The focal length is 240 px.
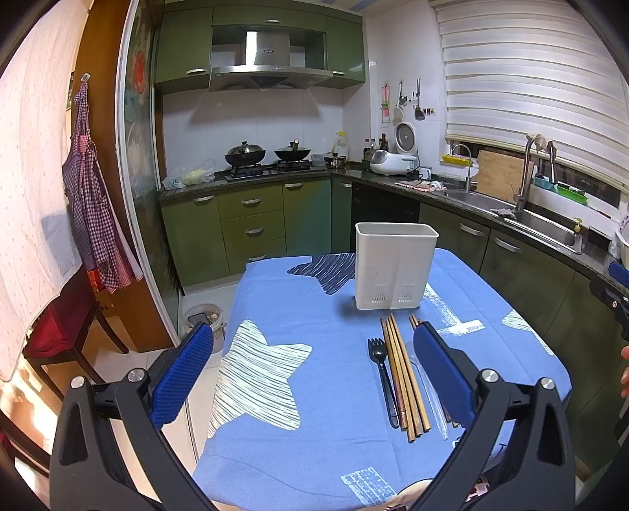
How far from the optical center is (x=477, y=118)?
1.116 meters

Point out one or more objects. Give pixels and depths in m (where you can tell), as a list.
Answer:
- blue cloth (314, 392): 0.296 m
- black plastic fork (382, 379): 0.307 m
- red chair (58, 322)
- white two-compartment utensil holder (394, 266): 0.404 m
- white bucket (206, 320)

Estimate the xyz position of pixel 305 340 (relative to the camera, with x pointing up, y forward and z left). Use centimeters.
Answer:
(-13.9, 39.1, 1.2)

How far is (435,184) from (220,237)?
4.751 ft

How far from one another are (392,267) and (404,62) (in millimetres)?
1959

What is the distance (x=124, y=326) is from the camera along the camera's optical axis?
1.102m

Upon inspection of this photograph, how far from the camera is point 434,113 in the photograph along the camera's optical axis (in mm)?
1349

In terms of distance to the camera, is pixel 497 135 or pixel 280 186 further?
pixel 280 186

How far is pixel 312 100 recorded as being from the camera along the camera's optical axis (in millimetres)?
1989

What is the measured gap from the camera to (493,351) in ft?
1.031

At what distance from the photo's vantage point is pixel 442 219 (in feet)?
3.231

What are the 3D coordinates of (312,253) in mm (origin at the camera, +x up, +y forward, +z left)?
(35, 2049, -4)

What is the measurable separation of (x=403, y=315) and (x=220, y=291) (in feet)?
5.217

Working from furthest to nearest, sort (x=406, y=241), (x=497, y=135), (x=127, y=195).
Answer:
1. (x=497, y=135)
2. (x=127, y=195)
3. (x=406, y=241)

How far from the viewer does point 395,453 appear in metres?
0.202

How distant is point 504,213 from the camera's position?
73.6 cm

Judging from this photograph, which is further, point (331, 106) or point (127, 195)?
point (331, 106)

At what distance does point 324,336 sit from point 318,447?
0.199 m
